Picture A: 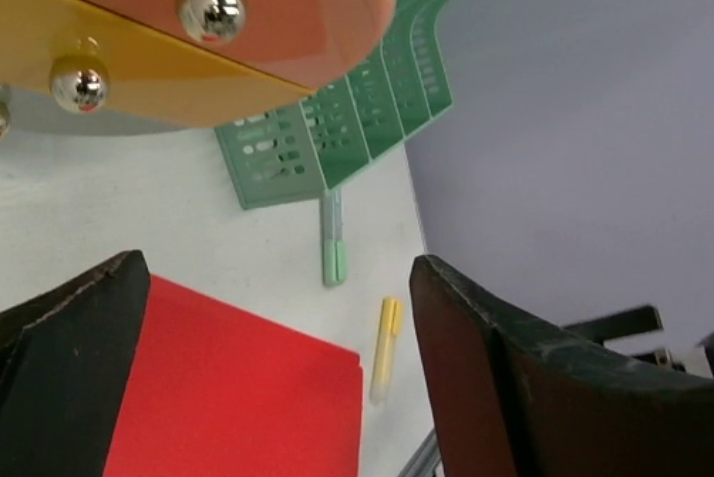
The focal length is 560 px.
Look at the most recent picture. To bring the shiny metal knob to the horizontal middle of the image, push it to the right.
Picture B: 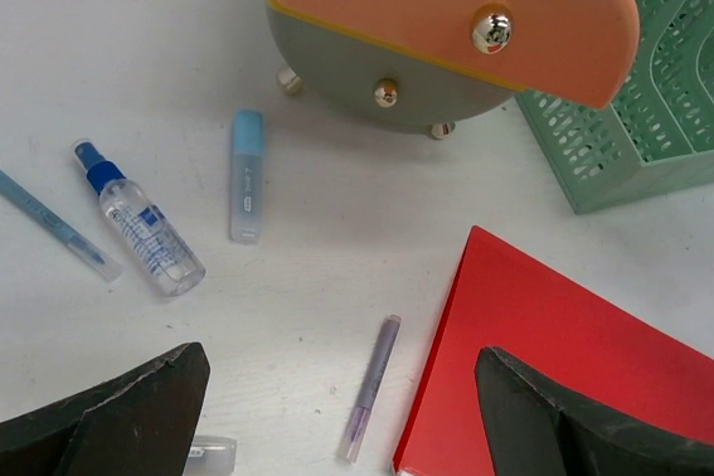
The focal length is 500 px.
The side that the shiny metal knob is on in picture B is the right.
